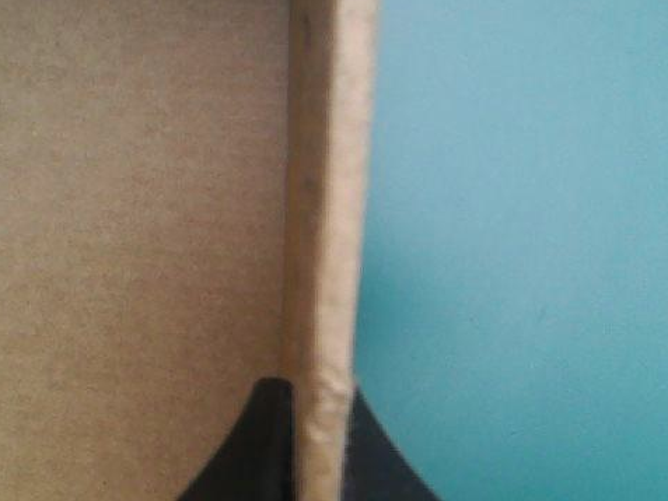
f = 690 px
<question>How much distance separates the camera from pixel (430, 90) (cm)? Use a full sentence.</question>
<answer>The depth of pixel (430, 90) is 20.1 centimetres.</answer>
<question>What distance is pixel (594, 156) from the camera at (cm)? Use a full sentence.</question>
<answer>Pixel (594, 156) has a depth from the camera of 20.3 centimetres.</answer>
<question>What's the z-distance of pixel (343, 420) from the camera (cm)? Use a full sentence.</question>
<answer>Measured from the camera, pixel (343, 420) is 8.6 centimetres away.</answer>
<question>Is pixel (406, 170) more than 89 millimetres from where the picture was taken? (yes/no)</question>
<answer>yes</answer>
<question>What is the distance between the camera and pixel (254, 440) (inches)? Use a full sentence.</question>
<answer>Pixel (254, 440) is at a depth of 3.7 inches.</answer>
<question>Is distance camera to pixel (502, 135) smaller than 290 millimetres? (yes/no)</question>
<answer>yes</answer>
